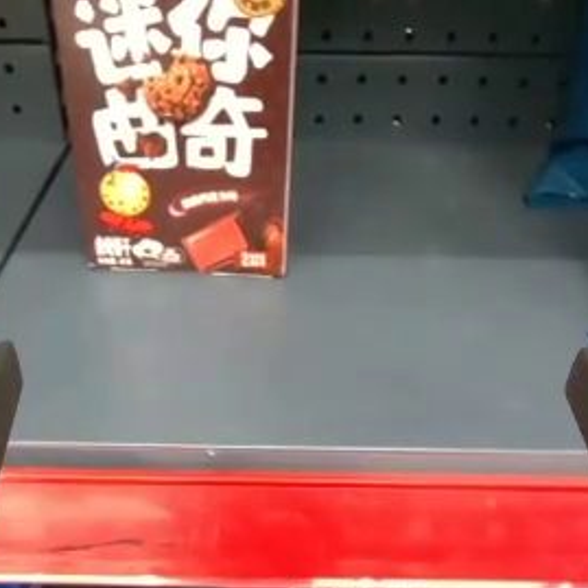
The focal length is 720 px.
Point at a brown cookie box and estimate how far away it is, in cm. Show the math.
Pixel: (175, 130)
Edges: (73, 137), (291, 137)
Apparent size = 291 - 73 = 218 px
Physical size ≈ 9.2 cm
Depth = focal length * physical size / apparent size = 720 * 9.2 / 218 = 30.4 cm
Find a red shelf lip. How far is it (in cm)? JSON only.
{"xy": [252, 523], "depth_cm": 23.5}
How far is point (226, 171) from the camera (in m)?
0.308
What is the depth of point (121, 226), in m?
0.325
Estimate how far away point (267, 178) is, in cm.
30.9
